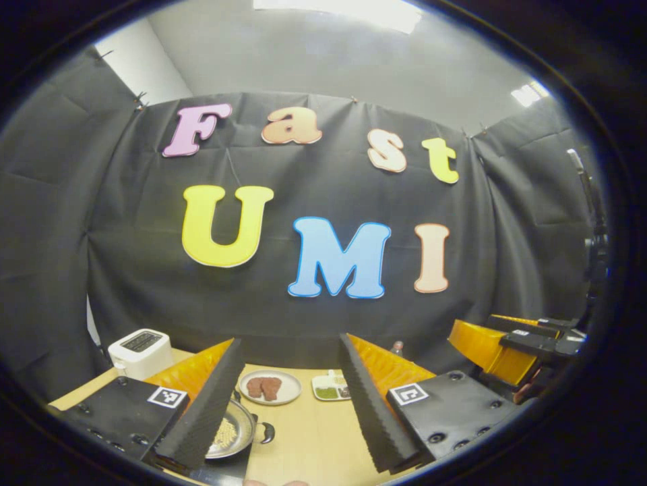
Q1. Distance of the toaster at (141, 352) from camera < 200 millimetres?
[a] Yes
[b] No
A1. [b] No

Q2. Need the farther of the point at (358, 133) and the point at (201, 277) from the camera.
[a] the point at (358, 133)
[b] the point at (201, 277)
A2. [a] the point at (358, 133)

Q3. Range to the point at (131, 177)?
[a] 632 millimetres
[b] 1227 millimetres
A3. [a] 632 millimetres

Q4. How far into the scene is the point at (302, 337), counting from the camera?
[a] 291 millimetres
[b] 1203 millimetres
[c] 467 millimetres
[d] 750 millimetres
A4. [d] 750 millimetres

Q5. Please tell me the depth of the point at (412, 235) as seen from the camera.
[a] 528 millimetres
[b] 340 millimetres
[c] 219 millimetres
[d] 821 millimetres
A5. [d] 821 millimetres

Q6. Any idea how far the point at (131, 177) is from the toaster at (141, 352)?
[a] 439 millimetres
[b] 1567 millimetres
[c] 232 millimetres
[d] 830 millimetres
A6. [d] 830 millimetres

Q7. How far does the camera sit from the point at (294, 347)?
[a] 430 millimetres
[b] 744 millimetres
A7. [b] 744 millimetres

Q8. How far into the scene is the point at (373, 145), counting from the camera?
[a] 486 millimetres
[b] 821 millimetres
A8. [b] 821 millimetres

